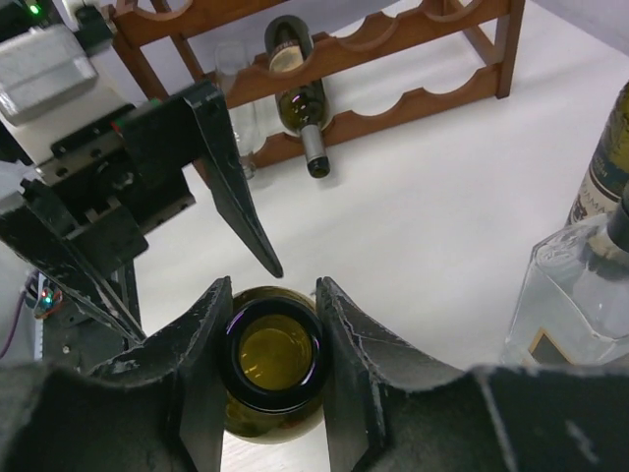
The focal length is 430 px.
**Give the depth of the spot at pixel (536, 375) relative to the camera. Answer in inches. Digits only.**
1.4

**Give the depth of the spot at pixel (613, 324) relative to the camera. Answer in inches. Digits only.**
8.7

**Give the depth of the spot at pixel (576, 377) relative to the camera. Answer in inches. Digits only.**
1.4

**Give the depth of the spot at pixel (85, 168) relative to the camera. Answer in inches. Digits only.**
8.8

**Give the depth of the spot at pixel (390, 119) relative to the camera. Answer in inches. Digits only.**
23.0

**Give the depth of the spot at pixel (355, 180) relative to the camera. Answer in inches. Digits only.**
22.0

